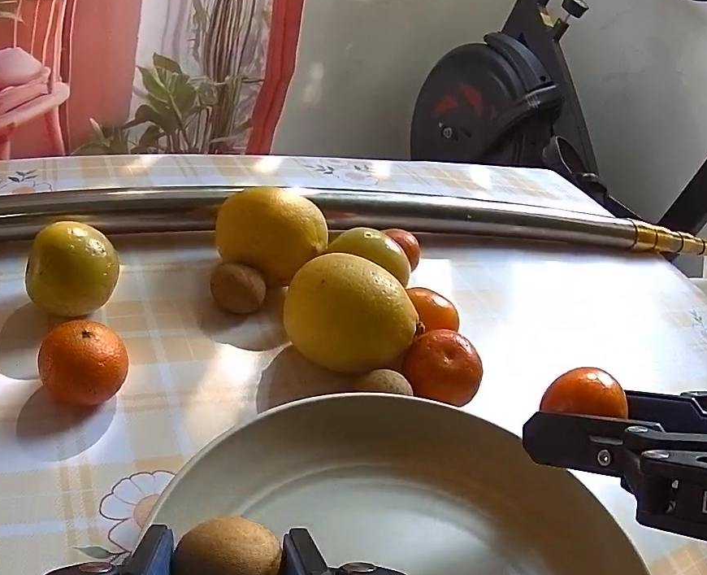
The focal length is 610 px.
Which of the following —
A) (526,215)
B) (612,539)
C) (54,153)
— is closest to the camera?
(612,539)

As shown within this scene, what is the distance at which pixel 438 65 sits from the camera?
1.48 m

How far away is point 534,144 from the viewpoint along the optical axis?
1235mm

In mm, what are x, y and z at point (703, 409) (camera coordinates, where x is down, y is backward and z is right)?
(41, -216, 145)

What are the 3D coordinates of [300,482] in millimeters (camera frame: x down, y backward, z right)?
(73, -221, -19)

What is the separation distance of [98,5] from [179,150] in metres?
0.30

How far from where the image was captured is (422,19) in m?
1.52

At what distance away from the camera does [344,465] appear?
0.768 feet

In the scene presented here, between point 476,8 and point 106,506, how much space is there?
1.67 metres

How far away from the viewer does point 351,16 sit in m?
1.45

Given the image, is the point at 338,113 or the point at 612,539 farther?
the point at 338,113

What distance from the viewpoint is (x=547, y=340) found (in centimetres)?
37.9

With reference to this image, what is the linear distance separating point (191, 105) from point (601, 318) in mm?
715

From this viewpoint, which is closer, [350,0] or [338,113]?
[350,0]

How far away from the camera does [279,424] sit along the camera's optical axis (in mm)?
220

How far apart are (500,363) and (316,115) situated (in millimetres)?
1326

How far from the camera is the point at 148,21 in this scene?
2.491 ft

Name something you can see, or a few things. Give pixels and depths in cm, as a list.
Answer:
- exercise bike [545,91]: 117.8 cm
- mandarin [84,363]: 21.9 cm
- small brown kiwi [228,564]: 12.3 cm
- single lemon [71,267]: 25.4 cm
- white plate [440,498]: 23.8 cm
